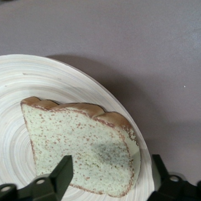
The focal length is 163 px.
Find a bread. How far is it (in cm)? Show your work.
Pixel: (80, 138)
Endpoints: (29, 134), (140, 158)
Span in pixels = √((140 - 29)² + (158 - 134)²) = 114 px
Actual span ≈ 12.0 cm
Distance = focal length × actual span / span in pixels = 163 × 12.0 / 114 = 17.2 cm
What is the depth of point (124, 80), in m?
0.195
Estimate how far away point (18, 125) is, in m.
0.205
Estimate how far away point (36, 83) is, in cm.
16.9
